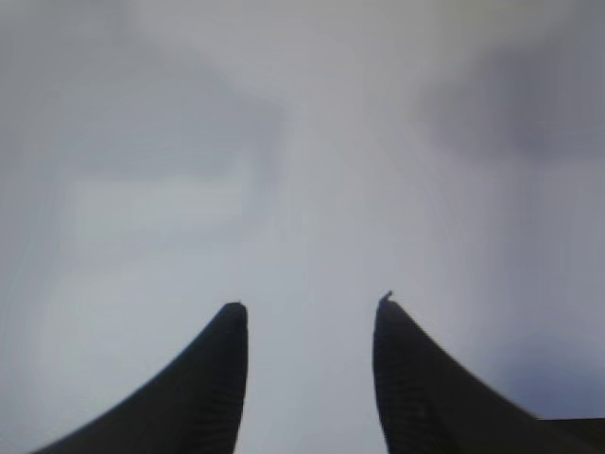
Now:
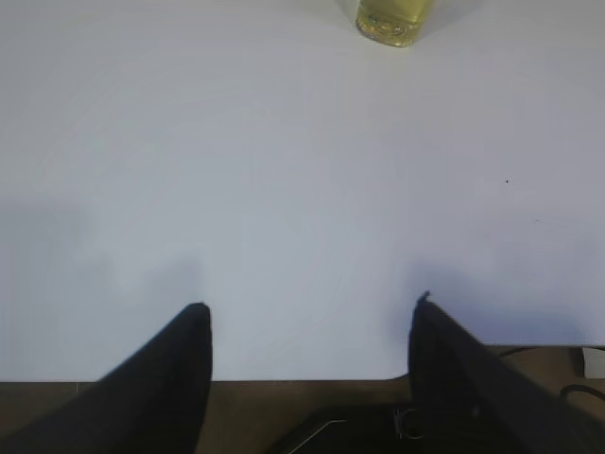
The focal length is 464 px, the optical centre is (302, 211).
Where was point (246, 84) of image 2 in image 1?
[257, 78]
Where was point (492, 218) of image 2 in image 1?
[598, 261]
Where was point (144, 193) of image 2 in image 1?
[139, 253]
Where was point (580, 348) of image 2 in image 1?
out of view
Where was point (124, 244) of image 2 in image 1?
[126, 319]
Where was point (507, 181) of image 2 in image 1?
out of view
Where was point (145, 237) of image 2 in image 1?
[149, 310]
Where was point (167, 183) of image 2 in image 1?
[167, 238]
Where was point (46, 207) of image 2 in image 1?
[26, 280]
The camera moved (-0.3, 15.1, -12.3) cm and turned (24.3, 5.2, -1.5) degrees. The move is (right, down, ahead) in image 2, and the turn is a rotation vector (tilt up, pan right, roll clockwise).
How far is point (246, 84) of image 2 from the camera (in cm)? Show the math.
In image 1: (257, 78)
Lens distortion: small
Corrected for the turn = (257, 78) rotated by (-24.3, -5.2, 1.5) degrees = (216, 277)
Shift in y = 277 - 84 = 193 px
Pixels from centre = 277 - 211 = 66 px
Depth = (focal length * move down - pixels from centre * move ahead) / shift = (464 * 15.1 - 66 * (-12.3)) / 193 = (7006.4 - (-811.8)) / 193 = 7818.2 / 193 = 40.5 cm
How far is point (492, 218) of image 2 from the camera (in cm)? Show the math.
In image 1: (598, 261)
Lens distortion: small
Corrected for the turn = (598, 261) rotated by (-24.3, -5.2, 1.5) degrees = (576, 483)
Shift in y = 483 - 218 = 265 px
Pixels from centre = 483 - 211 = 272 px
Depth = (focal length * move down - pixels from centre * move ahead) / shift = (464 * 15.1 - 272 * (-12.3)) / 265 = (7006.4 - (-3345.6)) / 265 = 10352 / 265 = 39.1 cm
